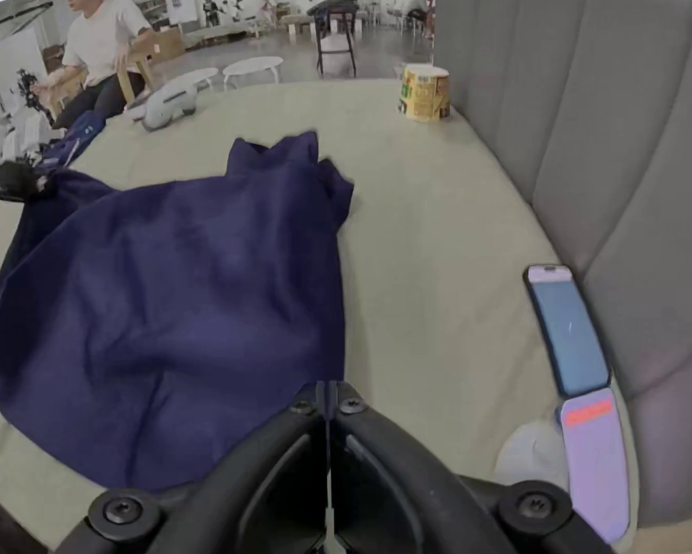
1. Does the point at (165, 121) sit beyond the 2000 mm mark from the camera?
No.
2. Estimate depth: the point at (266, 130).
559 mm.
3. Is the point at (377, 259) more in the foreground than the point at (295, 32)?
Yes.
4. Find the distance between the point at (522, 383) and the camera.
244 mm.
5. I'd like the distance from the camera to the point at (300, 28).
4983 mm.
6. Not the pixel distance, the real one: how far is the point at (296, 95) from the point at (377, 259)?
624 mm.
